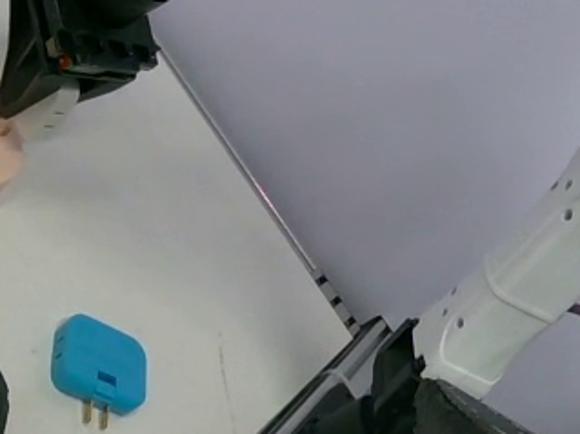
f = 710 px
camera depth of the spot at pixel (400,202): 0.821 metres
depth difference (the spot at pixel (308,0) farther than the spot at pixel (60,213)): 0.294 metres
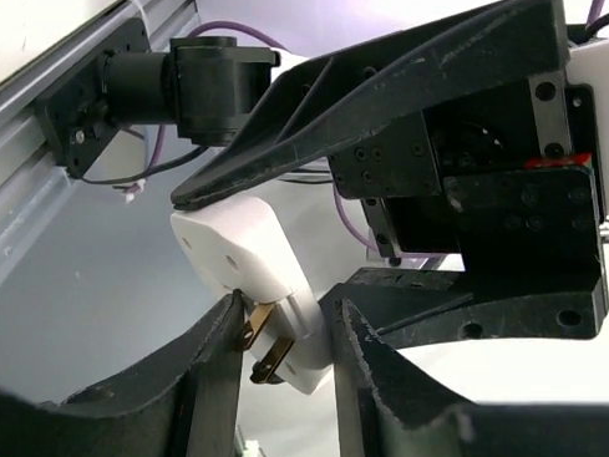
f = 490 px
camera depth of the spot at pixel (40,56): 0.372 metres
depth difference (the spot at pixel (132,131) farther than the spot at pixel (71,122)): 0.122 metres
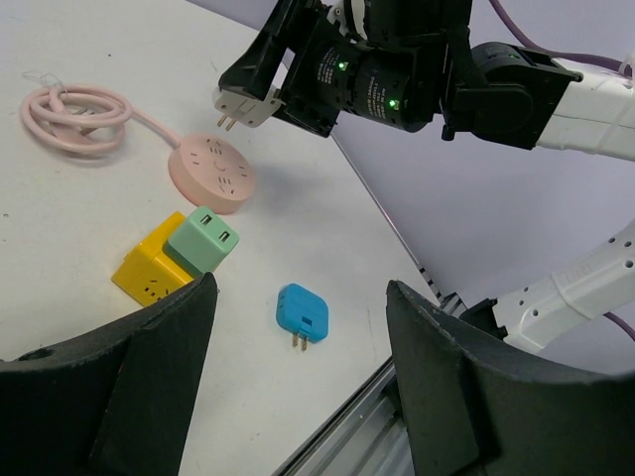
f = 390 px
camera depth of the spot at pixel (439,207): 0.792 metres
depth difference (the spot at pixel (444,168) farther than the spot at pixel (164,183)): 0.350 metres
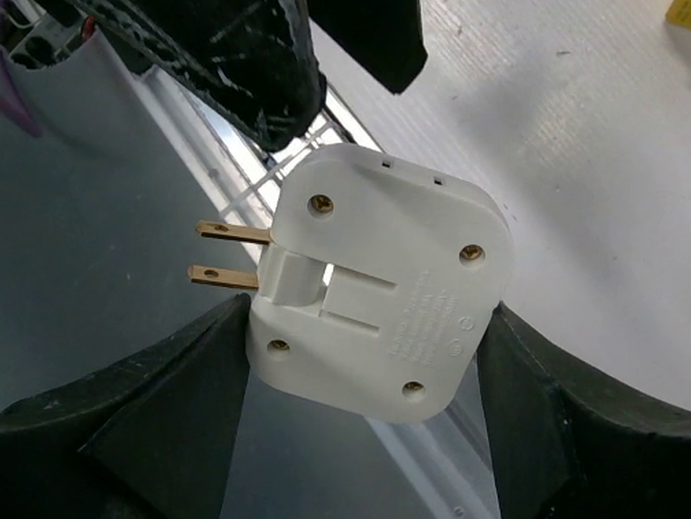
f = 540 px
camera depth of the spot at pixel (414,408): 0.140 metres
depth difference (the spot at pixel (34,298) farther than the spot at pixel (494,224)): 0.260 metres
